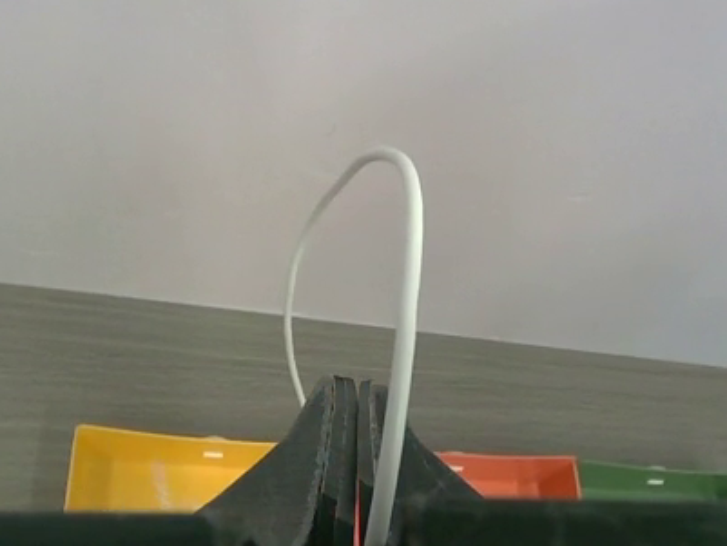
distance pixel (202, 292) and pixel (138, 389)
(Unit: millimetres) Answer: 91 millimetres or so.
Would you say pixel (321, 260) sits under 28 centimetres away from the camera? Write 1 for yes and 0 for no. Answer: 0
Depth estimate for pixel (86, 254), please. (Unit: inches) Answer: It's 20.8 inches away.
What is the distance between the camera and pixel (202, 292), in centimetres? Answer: Approximately 58.0 centimetres.
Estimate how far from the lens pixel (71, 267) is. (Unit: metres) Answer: Somewhere near 0.544 metres.
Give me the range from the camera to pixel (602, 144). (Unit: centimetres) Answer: About 43.3 centimetres from the camera.
